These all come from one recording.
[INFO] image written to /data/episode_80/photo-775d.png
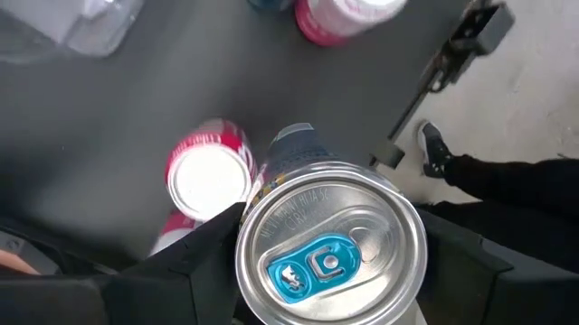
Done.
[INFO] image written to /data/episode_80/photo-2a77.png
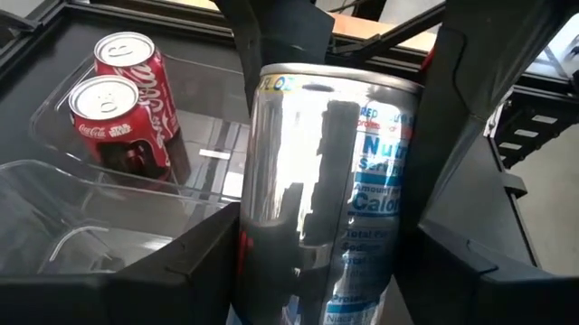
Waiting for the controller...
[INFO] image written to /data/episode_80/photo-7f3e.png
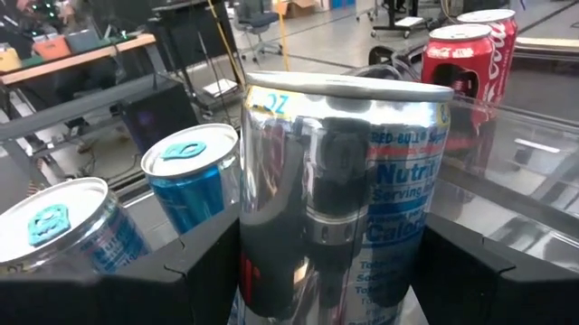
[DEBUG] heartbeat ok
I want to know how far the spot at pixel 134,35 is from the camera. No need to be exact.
239 centimeters
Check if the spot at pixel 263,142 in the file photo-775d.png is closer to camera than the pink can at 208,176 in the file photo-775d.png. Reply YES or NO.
NO
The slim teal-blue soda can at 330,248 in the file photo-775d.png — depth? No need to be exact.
8 centimeters
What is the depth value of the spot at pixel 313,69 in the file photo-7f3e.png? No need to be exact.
309 centimeters
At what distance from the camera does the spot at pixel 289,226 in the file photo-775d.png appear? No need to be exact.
8 centimeters
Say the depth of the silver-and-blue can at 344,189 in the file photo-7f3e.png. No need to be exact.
7 centimeters
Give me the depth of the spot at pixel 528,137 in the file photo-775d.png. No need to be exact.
139 centimeters
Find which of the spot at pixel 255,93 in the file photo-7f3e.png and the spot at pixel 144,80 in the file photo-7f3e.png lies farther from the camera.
the spot at pixel 144,80 in the file photo-7f3e.png
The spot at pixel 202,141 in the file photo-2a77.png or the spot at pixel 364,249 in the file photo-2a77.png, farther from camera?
the spot at pixel 202,141 in the file photo-2a77.png
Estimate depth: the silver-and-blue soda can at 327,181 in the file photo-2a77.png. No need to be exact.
7 centimeters
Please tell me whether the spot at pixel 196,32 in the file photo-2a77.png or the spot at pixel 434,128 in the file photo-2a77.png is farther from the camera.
the spot at pixel 196,32 in the file photo-2a77.png
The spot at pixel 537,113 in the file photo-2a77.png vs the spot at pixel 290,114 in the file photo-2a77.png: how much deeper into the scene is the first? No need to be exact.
49 centimeters
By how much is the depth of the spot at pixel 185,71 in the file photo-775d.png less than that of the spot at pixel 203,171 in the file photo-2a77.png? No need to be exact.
8 centimeters
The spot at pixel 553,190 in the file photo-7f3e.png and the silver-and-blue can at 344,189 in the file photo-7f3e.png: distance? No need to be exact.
27 centimeters
